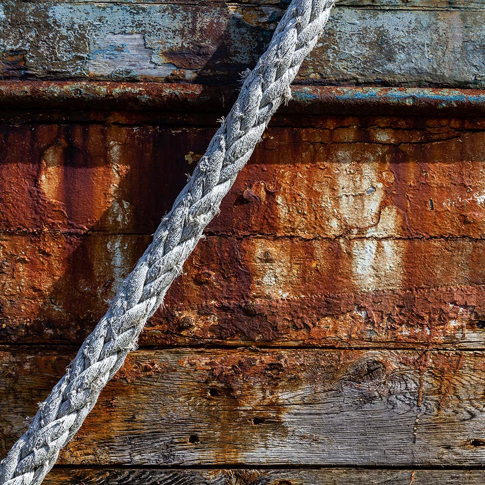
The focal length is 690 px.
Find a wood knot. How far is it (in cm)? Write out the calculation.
Location: (366, 372)
Edges: (345, 376), (385, 368)
Span in pixels = sqrt((385 - 345)^2 + (376 - 368)^2) = 41 px
Actual span ≈ 5.0 cm
Depth = focal length * actual span / span in pixels = 690 * 5.0 / 41 = 84.1 cm
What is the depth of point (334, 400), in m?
0.839
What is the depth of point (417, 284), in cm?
84.2
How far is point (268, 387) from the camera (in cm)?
83.5
